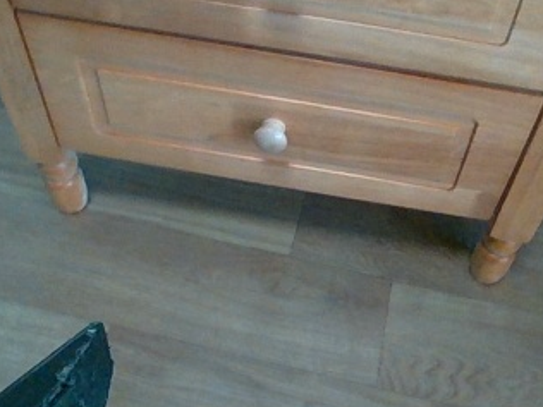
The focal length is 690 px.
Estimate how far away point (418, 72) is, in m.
0.460
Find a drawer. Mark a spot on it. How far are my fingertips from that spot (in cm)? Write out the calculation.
Where the fingertips would meet: pixel (378, 340), depth ≈ 10.0 cm
Drawer: pixel (401, 139), depth ≈ 51.3 cm
Forward = object depth - fingertip depth = 51.3 - 10.0 = 41.3 cm
Right of the fingertips ≈ 5.0 cm
Down from the fingertips ≈ -5.7 cm
Total distance = √(forward² + right² + down²) = √(41.3² + 5.0² + (-5.7)²) = 42.0 cm
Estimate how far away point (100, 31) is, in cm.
46.6
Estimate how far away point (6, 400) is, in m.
0.080
